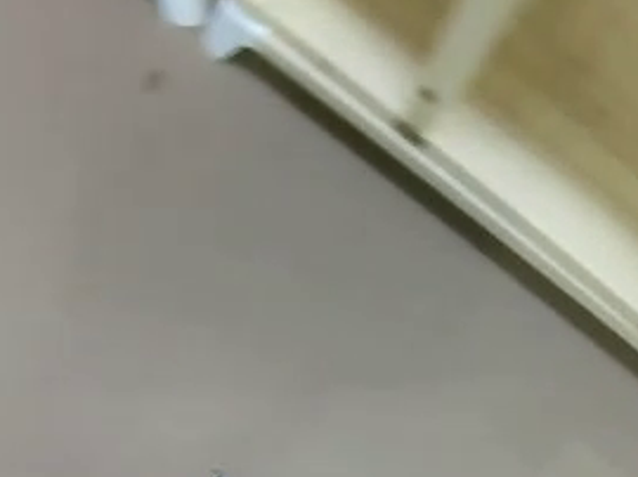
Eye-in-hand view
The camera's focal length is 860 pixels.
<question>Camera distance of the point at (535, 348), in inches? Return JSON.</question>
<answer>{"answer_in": 20.6}</answer>
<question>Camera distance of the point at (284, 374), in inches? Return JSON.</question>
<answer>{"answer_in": 19.4}</answer>
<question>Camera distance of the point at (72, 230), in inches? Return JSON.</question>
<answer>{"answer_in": 19.8}</answer>
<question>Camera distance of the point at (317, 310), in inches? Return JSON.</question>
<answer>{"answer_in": 20.1}</answer>
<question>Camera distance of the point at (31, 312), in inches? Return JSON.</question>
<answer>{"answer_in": 19.0}</answer>
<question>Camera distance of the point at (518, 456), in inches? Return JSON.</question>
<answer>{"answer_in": 19.7}</answer>
